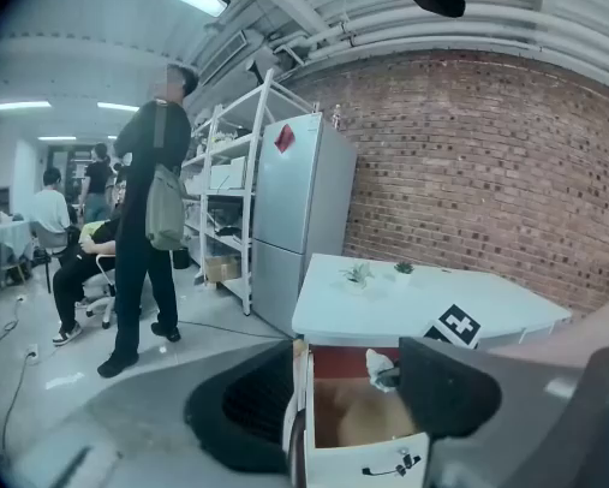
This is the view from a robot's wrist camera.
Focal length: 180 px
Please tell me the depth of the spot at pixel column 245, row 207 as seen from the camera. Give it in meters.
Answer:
1.289 m.
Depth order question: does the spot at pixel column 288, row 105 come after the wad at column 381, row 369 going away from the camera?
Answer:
Yes.
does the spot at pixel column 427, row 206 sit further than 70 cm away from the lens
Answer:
Yes.
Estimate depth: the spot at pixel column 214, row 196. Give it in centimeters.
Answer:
202.6 cm.
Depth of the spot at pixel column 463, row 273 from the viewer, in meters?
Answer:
0.729 m.
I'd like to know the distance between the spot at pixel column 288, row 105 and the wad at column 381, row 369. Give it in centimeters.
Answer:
178.1 cm.
